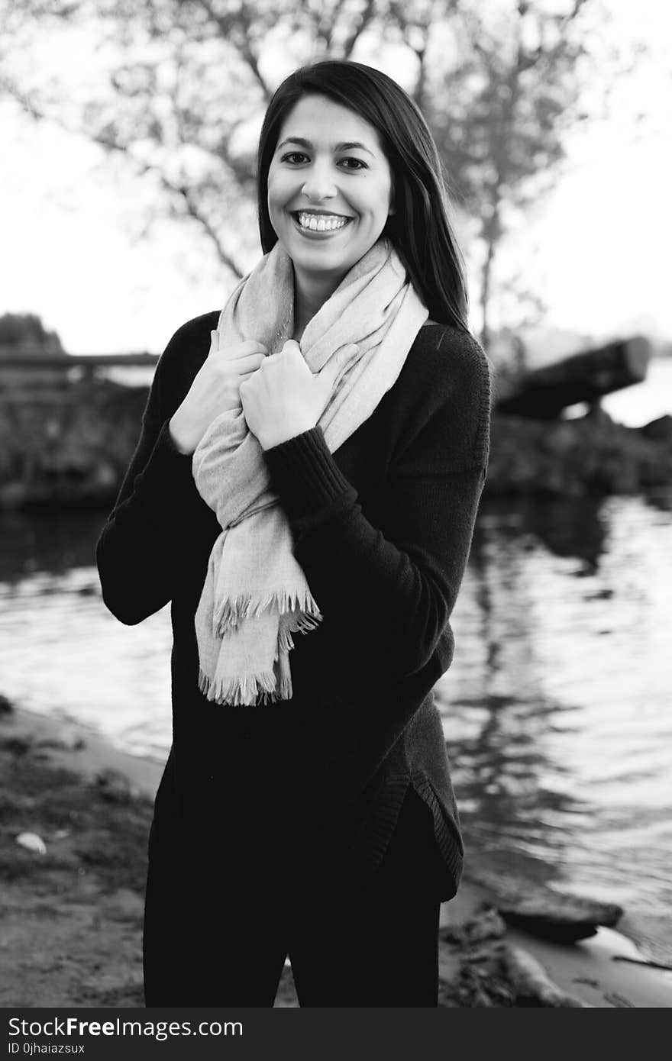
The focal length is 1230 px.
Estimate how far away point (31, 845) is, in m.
4.203
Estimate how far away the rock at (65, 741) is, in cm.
578.5
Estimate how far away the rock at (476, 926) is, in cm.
389.6
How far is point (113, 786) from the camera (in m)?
4.973
